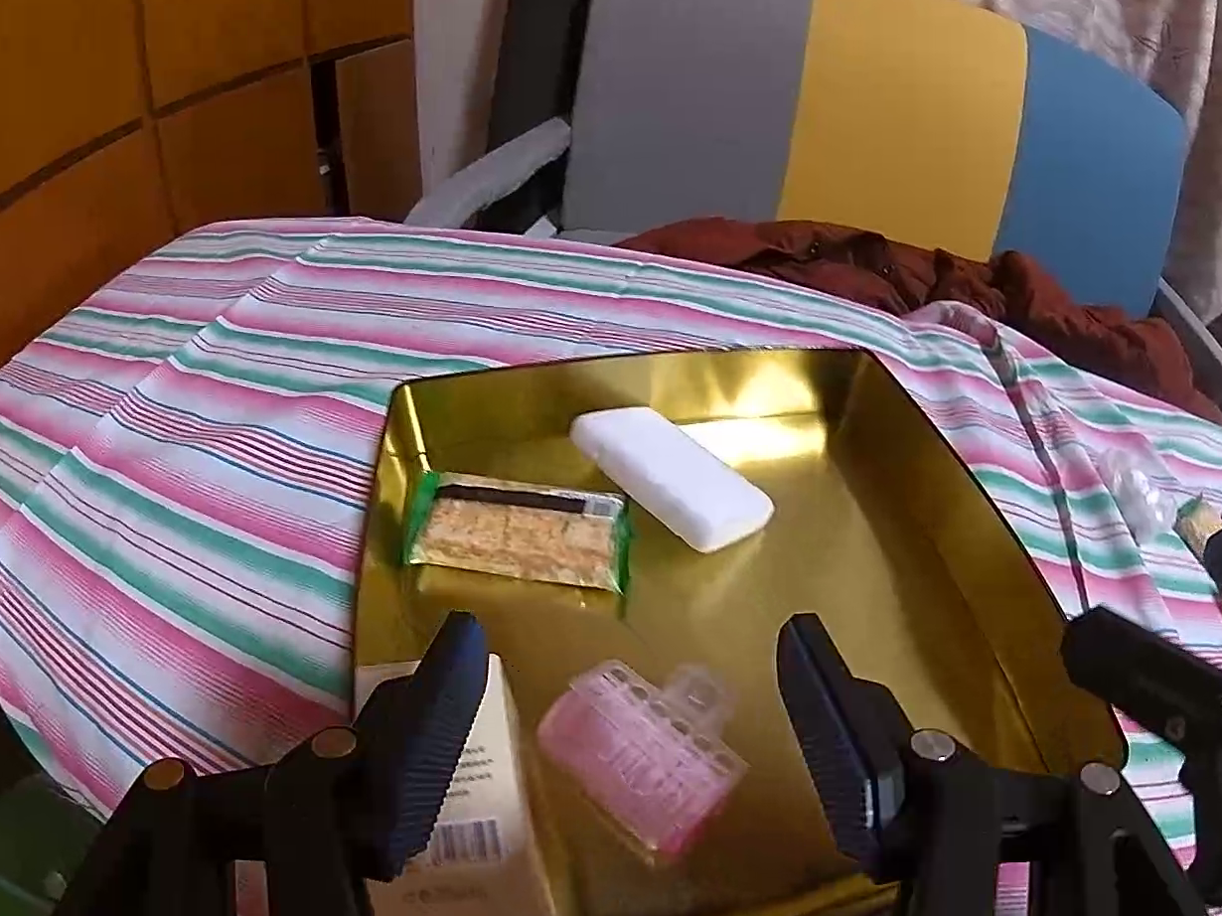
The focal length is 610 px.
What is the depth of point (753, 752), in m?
0.220
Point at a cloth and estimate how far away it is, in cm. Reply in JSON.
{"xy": [150, 489], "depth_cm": 29.5}
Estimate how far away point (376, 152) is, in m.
1.136
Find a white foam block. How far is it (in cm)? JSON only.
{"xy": [702, 499], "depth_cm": 28.0}
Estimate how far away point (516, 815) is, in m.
0.149
